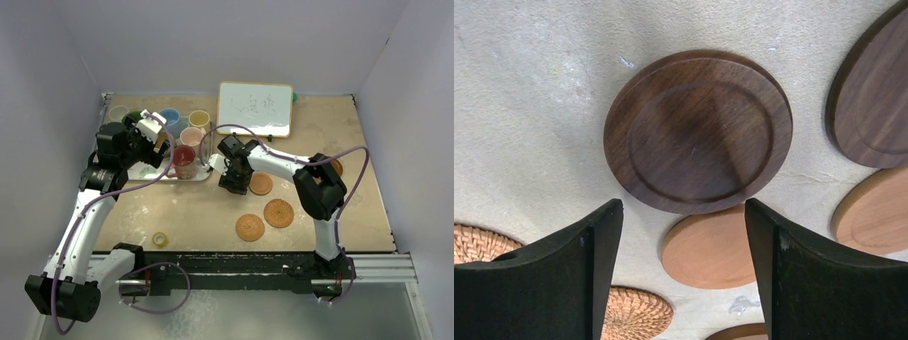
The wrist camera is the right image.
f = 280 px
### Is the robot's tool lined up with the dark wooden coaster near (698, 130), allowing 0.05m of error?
yes

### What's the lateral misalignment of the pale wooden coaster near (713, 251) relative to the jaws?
right 2cm

